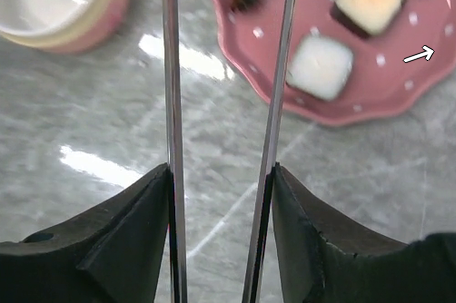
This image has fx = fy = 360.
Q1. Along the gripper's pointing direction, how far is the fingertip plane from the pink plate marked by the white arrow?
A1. 0.143m

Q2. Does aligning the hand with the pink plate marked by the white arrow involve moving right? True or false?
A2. true

